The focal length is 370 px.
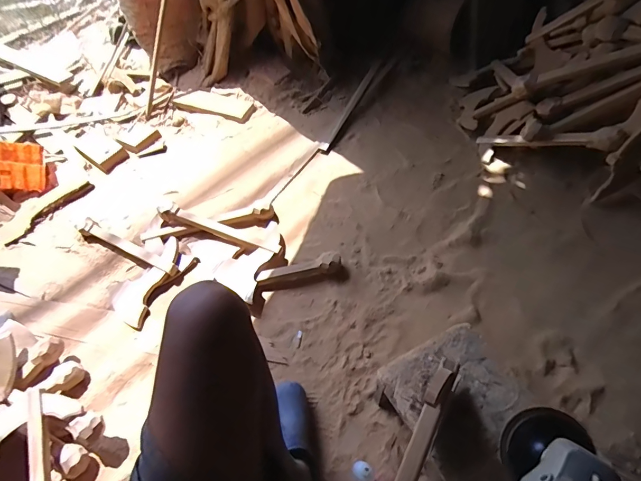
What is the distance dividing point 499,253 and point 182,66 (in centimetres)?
132.1

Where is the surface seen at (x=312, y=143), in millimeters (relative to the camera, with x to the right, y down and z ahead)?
(-28, -313, 1216)

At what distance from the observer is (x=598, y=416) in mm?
750

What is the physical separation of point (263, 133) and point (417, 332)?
820 millimetres

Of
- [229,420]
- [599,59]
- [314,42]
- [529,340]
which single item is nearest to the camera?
[229,420]

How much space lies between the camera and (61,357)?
852 millimetres

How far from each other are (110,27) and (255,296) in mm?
1497

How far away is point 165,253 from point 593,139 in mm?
1127

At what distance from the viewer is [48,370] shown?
80.2cm

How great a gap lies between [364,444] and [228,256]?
55.1 cm

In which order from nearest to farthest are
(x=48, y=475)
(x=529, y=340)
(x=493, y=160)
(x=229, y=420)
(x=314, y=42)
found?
1. (x=229, y=420)
2. (x=48, y=475)
3. (x=529, y=340)
4. (x=493, y=160)
5. (x=314, y=42)

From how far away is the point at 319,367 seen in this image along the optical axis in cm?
83.6

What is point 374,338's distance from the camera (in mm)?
873

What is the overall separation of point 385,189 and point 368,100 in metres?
0.427

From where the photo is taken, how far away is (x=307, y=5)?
4.003 feet

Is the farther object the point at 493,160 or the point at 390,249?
the point at 493,160

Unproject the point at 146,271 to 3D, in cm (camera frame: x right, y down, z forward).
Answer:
(-45.9, 8.4, 98.0)

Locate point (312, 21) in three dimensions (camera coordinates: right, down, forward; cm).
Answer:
(-2.6, -72.4, 125.0)

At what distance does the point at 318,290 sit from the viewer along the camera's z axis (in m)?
0.948

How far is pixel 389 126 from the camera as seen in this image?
1.280 m

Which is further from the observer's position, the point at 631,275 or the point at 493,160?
the point at 493,160

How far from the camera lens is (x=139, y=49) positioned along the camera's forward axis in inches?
62.22

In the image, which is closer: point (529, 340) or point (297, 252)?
point (529, 340)
